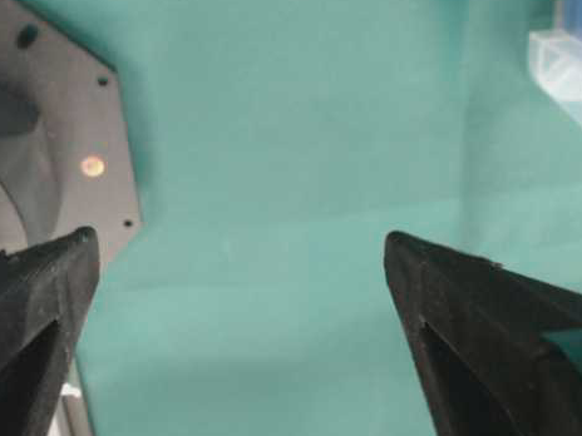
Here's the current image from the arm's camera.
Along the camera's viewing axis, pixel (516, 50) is 0.421 m out.
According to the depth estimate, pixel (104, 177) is 0.410 m from the camera.
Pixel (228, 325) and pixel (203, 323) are 0.015 m apart.
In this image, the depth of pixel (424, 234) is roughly 0.468 m.
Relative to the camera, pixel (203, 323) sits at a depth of 0.478 m.
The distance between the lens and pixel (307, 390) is 0.512 m.
